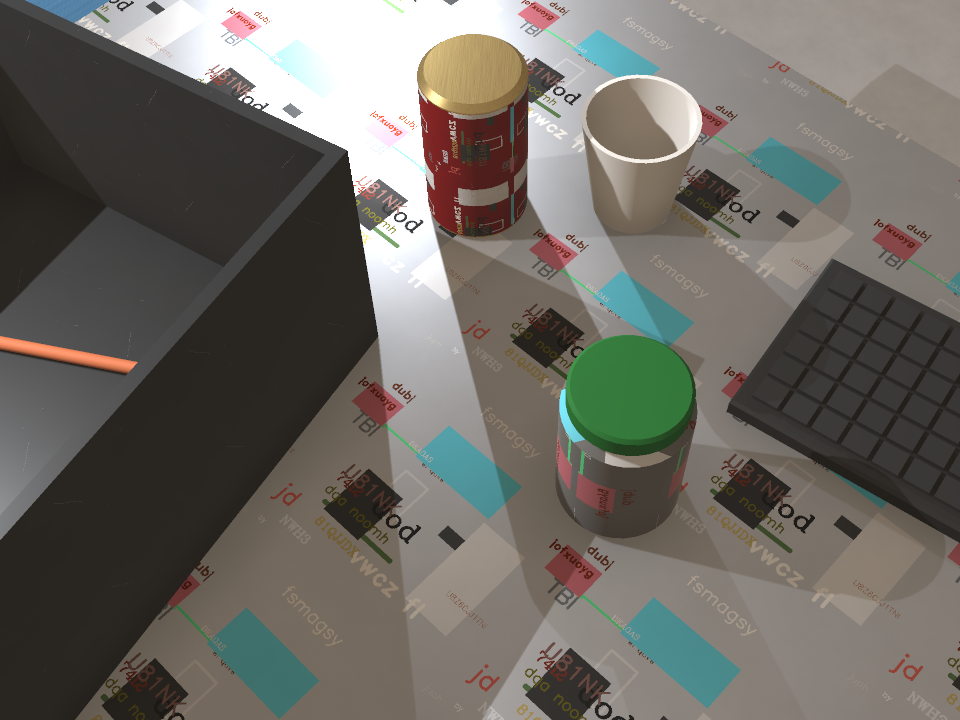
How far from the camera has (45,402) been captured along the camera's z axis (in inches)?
29.89

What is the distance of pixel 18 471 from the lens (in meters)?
0.734

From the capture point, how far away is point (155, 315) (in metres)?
0.792

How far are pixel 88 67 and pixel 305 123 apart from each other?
0.200m

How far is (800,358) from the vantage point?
0.746m

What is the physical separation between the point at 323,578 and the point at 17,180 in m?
0.372

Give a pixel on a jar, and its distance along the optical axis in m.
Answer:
(624,435), 0.615 m

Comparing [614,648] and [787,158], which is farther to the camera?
[787,158]

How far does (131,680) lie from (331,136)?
1.300ft

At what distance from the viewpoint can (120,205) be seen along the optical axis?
0.829 metres

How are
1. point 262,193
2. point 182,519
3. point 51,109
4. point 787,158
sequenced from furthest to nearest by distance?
point 787,158
point 51,109
point 262,193
point 182,519

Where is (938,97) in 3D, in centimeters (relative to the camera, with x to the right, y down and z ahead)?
(78.9, -45.2, 215.9)

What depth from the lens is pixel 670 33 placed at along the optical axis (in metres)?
0.923

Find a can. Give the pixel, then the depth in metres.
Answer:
[475, 133], 0.737 metres

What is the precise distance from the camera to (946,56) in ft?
7.257

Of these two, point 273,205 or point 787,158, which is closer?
point 273,205

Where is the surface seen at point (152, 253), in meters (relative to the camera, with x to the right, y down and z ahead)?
(-0.214, -0.070, 0.820)

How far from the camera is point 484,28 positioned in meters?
0.931

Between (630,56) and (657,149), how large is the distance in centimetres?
12.1
